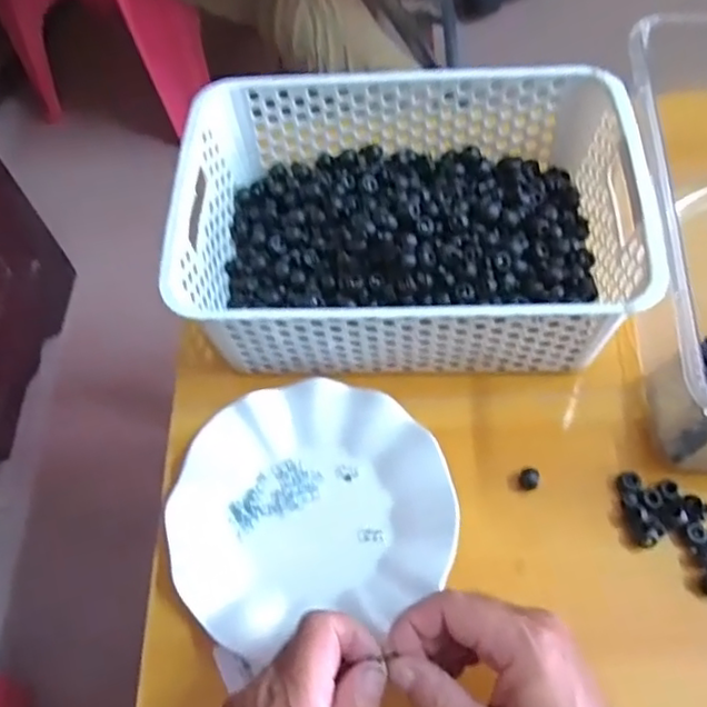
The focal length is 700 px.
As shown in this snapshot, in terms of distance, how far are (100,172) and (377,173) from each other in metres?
0.98

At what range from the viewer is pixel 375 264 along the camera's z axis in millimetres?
504

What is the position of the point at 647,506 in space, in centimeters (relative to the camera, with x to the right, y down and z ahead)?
(19.0, 9.9, 45.1)

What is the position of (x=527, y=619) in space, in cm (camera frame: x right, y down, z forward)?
(8.4, 12.8, 33.6)

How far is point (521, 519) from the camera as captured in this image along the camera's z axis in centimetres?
46.8

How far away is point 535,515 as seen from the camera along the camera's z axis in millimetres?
468

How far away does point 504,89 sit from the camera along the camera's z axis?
509mm

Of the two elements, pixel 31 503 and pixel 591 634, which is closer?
pixel 591 634

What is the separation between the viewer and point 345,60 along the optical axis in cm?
105.5

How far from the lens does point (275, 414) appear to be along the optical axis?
1.614ft

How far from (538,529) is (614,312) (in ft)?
0.51

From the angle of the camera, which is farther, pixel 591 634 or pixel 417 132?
pixel 417 132

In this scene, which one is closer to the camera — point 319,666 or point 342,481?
point 319,666

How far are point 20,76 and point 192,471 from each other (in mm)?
1275

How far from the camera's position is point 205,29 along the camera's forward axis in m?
1.16

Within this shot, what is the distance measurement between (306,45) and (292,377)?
0.71 meters

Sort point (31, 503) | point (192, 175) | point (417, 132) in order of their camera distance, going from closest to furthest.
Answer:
1. point (192, 175)
2. point (417, 132)
3. point (31, 503)

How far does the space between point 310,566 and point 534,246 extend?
276 millimetres

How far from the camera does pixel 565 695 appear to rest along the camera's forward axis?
1.037 ft

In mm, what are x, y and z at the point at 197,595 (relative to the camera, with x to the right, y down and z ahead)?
(-98, 151, 436)

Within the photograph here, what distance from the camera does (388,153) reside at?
22.07 inches

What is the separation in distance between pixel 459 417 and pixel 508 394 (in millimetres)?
40

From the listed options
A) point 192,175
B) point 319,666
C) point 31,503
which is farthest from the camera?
point 31,503
